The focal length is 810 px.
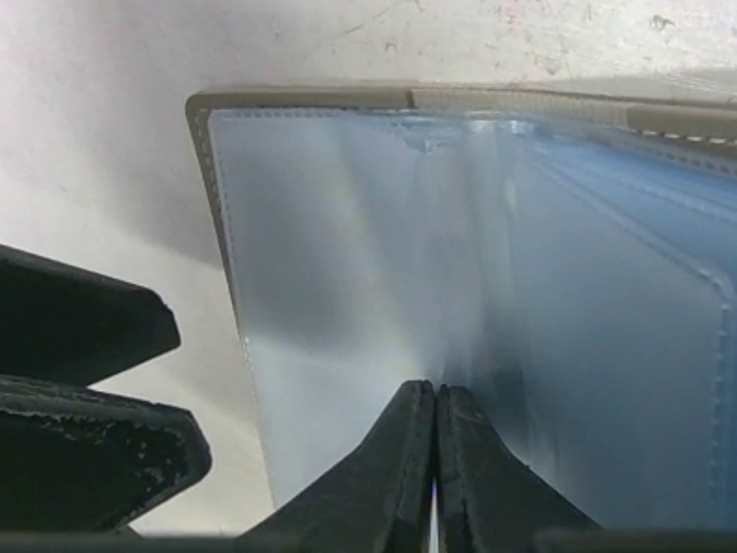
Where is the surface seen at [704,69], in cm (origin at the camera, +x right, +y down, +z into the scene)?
(4.2, -2.6, 9.8)

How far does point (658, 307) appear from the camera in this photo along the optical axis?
0.340 ft

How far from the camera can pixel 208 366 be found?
221 mm

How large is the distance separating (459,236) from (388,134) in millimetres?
21

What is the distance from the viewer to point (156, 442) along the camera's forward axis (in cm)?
13.3

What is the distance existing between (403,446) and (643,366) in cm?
3.5

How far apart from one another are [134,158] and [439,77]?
0.340 ft

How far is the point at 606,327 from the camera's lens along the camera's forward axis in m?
0.112

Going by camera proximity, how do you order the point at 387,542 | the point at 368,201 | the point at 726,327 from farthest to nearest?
the point at 368,201, the point at 726,327, the point at 387,542

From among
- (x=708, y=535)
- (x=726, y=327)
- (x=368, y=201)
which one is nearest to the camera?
(x=708, y=535)

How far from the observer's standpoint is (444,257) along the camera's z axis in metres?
0.136

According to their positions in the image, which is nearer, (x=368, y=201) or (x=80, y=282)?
(x=368, y=201)

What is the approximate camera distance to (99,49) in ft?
0.650

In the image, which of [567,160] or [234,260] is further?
[234,260]

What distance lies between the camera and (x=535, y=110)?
11.8cm

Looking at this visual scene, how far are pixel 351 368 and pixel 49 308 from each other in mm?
62

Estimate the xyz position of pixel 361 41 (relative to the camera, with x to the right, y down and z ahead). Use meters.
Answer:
(-0.001, -0.040, 0.138)

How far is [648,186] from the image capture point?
3.98 inches

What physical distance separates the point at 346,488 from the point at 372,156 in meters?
0.066

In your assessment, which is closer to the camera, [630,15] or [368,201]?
[630,15]

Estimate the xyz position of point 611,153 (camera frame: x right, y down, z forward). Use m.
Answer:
(0.033, -0.017, 0.108)

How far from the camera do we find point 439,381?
14.6cm

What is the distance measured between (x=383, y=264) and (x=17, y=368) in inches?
3.16
